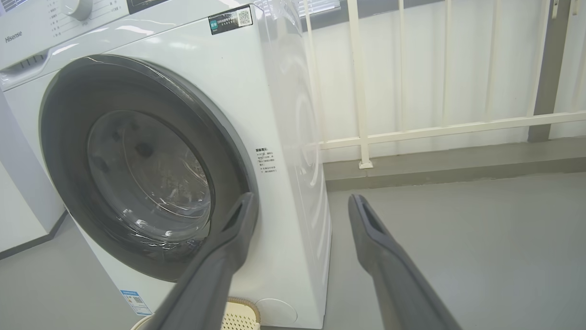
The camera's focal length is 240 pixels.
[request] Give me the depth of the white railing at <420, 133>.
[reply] About 1093 mm.
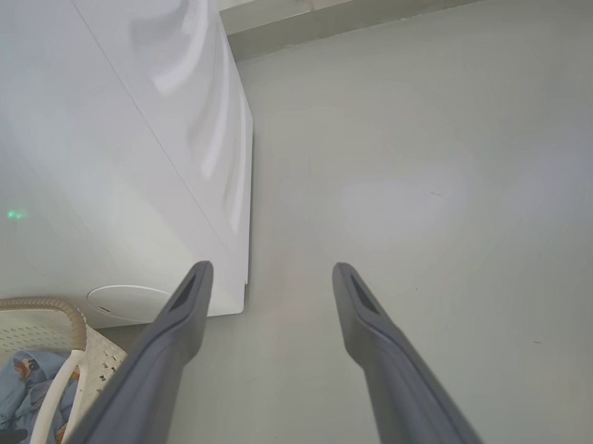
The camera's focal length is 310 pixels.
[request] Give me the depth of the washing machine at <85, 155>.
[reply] About 154 mm.
